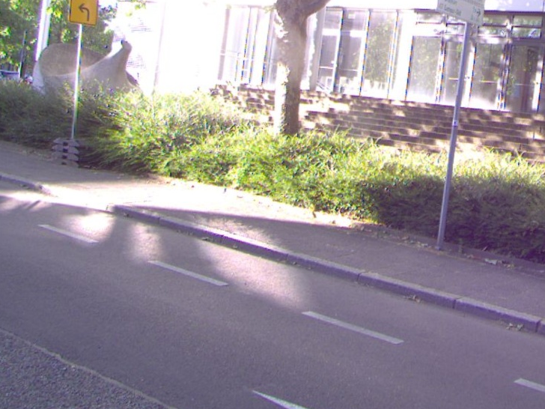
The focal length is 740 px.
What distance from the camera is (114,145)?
45.2 ft

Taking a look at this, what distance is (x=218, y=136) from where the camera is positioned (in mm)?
13256

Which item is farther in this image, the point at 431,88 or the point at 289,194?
the point at 431,88

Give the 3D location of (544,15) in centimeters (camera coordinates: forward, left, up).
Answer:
(2148, -836, 563)

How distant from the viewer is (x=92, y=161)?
14.2 metres

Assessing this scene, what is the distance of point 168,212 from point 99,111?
16.7 feet

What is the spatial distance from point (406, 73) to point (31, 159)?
48.7 feet

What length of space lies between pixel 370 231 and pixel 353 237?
0.56m

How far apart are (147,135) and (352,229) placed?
4.70 metres

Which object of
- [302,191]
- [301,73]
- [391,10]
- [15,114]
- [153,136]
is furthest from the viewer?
[391,10]

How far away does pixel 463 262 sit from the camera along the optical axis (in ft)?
28.0

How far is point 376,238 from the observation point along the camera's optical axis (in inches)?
379

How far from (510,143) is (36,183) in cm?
990

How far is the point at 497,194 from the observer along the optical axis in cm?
924

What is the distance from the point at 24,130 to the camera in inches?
628

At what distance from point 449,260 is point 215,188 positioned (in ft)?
15.4

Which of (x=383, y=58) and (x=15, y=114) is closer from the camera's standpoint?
(x=15, y=114)

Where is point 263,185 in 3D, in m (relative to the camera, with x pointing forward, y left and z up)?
(11.57, 0.11, 0.28)

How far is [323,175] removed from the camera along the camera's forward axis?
1114 cm

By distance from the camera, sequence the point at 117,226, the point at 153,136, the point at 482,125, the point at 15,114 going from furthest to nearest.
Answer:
the point at 482,125
the point at 15,114
the point at 153,136
the point at 117,226

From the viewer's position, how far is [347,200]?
1040cm

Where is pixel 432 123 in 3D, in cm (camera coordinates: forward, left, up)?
(1842, -403, 194)

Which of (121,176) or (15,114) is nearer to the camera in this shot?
(121,176)
